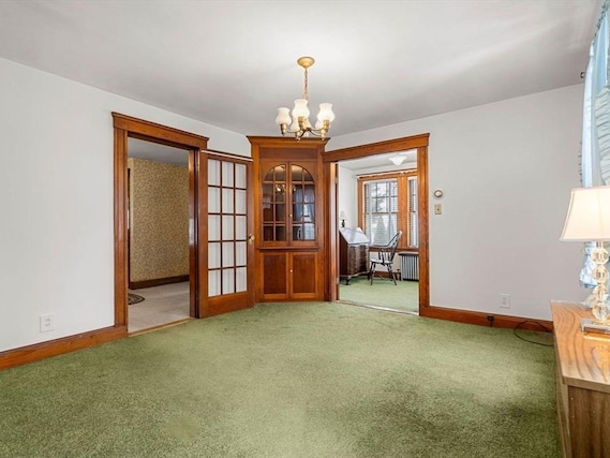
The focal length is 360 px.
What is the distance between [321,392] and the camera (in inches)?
90.3

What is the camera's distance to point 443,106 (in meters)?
3.85

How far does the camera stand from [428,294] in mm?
4164

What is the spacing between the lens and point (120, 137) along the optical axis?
3494mm

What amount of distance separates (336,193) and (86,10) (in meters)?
3.61

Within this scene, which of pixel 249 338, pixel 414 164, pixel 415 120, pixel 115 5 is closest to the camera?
pixel 115 5

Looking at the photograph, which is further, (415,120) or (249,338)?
(415,120)

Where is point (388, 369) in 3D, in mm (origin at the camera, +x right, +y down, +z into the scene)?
(618, 1038, 2624)

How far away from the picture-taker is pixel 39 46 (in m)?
2.61

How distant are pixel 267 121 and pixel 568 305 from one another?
11.4 feet

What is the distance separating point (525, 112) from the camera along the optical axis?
3539mm

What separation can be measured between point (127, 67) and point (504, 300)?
13.6 ft

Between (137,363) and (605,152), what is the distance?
11.2ft

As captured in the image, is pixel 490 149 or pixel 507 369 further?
pixel 490 149

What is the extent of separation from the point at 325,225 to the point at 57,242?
3.15 metres

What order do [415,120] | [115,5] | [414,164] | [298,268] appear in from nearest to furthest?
1. [115,5]
2. [415,120]
3. [298,268]
4. [414,164]

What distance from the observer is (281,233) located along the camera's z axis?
16.8ft

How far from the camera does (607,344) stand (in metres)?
1.51

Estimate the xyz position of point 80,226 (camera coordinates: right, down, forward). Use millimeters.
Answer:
(-2018, -19, 3229)

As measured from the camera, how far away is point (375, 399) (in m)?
2.19

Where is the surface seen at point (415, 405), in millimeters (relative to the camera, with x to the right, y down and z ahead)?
(656, 1051, 2108)

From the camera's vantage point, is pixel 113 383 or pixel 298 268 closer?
pixel 113 383

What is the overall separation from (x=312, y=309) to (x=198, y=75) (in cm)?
296
